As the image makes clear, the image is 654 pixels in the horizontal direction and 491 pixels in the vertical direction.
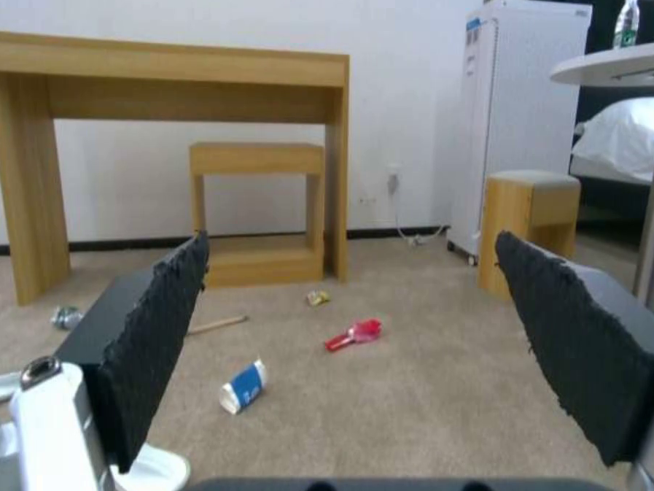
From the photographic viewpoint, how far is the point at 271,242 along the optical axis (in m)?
1.89

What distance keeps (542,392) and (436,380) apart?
308mm

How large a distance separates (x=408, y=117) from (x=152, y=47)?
1557 millimetres

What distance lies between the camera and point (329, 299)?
1.51 m

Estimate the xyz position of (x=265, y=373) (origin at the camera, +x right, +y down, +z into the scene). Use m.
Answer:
(-0.174, 0.271, 0.982)

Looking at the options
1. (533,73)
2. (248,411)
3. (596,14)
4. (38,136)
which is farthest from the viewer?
(596,14)

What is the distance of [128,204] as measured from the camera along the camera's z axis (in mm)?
2035

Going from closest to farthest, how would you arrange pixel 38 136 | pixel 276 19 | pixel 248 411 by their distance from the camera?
pixel 248 411, pixel 38 136, pixel 276 19

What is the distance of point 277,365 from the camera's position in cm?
110.2

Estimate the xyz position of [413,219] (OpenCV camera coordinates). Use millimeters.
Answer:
(600, -136, 2441)

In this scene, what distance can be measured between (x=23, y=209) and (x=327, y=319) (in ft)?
4.21

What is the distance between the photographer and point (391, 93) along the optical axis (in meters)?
2.27

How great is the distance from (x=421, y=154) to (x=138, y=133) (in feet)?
5.83

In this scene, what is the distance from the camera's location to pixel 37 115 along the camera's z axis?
59.80 inches

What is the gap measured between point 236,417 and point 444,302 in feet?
3.29

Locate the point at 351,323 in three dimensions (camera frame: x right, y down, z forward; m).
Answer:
(0.092, 0.227, 1.348)

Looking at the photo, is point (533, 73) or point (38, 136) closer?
point (38, 136)

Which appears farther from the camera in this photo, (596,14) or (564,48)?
(596,14)

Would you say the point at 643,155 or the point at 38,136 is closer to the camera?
the point at 38,136

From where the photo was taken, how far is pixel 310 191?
1.83 metres

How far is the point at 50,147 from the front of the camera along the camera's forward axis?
1.62 metres

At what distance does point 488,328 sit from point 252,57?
126.3cm

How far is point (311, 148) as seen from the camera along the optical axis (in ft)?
5.37
